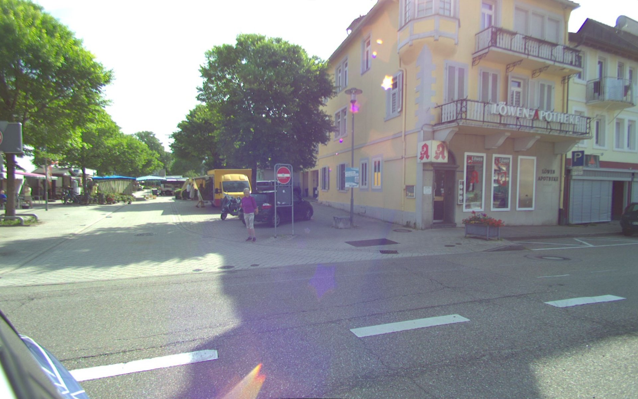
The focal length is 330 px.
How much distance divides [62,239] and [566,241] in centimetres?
1894

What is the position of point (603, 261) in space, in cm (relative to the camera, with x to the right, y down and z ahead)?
(714, 151, 819)

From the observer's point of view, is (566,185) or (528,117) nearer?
(528,117)

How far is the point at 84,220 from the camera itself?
743 inches

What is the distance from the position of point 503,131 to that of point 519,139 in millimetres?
2699

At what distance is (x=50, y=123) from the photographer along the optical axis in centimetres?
1360

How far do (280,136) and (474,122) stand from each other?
9.04 meters

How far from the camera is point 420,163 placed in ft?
42.7

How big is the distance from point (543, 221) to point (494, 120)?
6.75 meters

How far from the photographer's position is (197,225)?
1620cm

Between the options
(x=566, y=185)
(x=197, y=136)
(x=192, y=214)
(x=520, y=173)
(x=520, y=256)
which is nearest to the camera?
(x=520, y=256)

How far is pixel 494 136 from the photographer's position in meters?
14.1

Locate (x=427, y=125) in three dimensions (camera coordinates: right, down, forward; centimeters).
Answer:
(455, -284, 1336)

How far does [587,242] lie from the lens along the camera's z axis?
12.7 m

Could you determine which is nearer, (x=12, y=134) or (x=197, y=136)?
(x=12, y=134)

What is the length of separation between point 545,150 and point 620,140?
650cm

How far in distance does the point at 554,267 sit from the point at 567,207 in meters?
11.9

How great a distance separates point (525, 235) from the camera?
1319 cm

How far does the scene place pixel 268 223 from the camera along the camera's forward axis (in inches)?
541

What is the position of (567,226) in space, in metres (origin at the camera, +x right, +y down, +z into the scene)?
(12.86, 1.38, 16.81)

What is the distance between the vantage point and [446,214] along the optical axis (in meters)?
14.4

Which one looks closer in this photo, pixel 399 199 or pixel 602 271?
pixel 602 271

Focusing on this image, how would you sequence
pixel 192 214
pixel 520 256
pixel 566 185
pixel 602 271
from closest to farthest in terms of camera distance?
1. pixel 602 271
2. pixel 520 256
3. pixel 566 185
4. pixel 192 214
